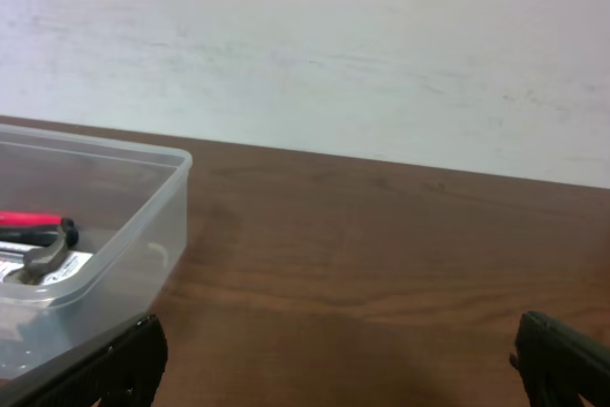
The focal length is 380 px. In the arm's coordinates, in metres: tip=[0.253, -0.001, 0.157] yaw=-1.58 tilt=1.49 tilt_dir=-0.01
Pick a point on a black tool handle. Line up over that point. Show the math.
Black tool handle: pixel (32, 235)
Going straight down, the gripper lands: below the image
Gap right in the image ≈ -0.260 m
Gap up in the image ≈ 0.208 m
Image right, in the arm's axes = (cos(yaw), sin(yaw)) = (cos(-1.58), sin(-1.58)) = (-0.009, -1.000)
Image up, in the arm's axes = (-sin(yaw), cos(yaw)) = (1.000, -0.009)
Move = gap right × image right + gap up × image up = -0.260 × (-0.009, -1.000) + 0.208 × (1.000, -0.009) = (0.210, 0.258) m
New position = tip + move = (0.253, -0.001) + (0.210, 0.258) = (0.463, 0.257) m
Distance to move = √(0.210² + 0.258²) = 0.333 m
Lined up already (within 0.02 m)? 0.333 ≥ 0.02, so no
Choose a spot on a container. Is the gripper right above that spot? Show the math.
Container: pixel (110, 183)
Going straight down, the gripper lands: below the image
Gap right in the image ≈ -0.207 m
Gap up in the image ≈ 0.252 m
Image right, in the arm's axes = (cos(yaw), sin(yaw)) = (cos(-1.58), sin(-1.58)) = (-0.009, -1.000)
Image up, in the arm's axes = (-sin(yaw), cos(yaw)) = (1.000, -0.009)
Move = gap right × image right + gap up × image up = -0.207 × (-0.009, -1.000) + 0.252 × (1.000, -0.009) = (0.254, 0.205) m
New position = tip + move = (0.253, -0.001) + (0.254, 0.205) = (0.507, 0.204) m
Distance to move = √(0.254² + 0.205²) = 0.326 m
Lined up (within 0.02 m)? 0.326 ≥ 0.02, so no
